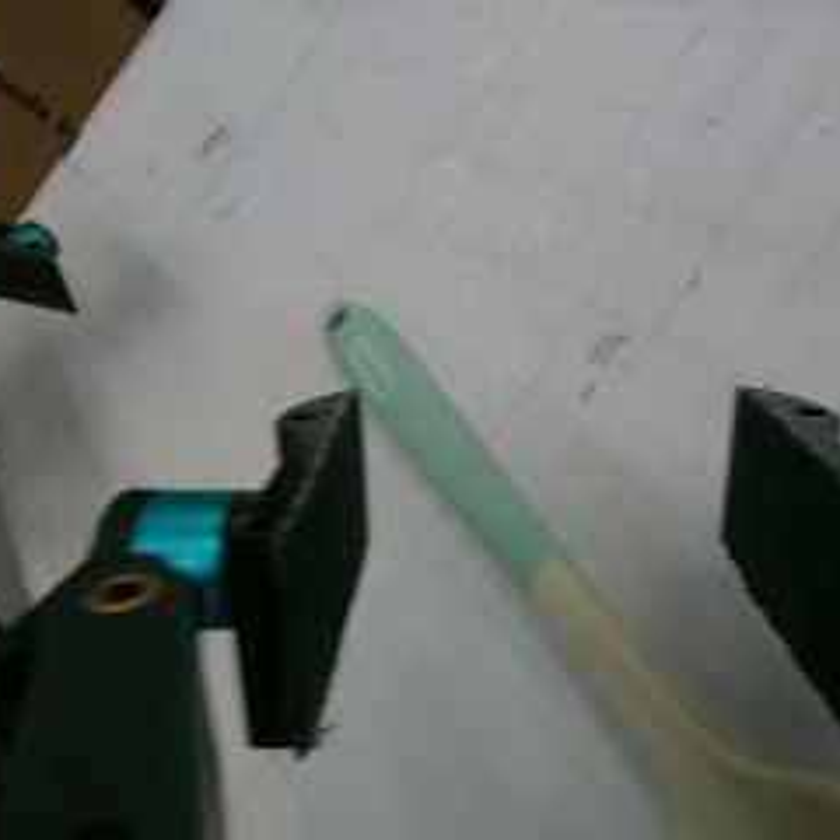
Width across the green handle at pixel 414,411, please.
0.015m.
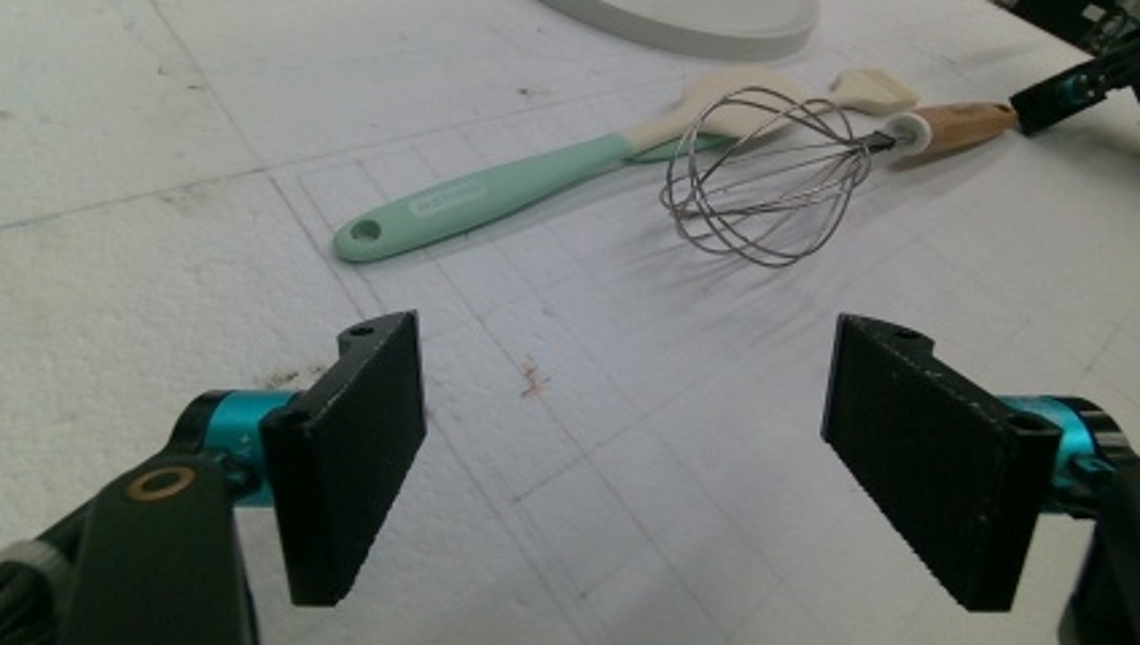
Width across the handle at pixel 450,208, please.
0.016m.
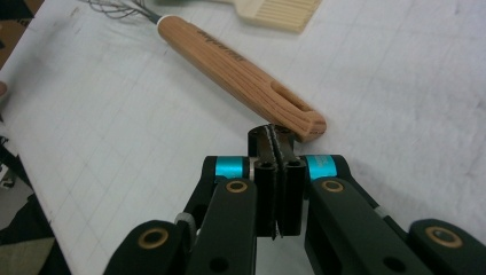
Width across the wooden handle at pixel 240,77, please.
0.018m.
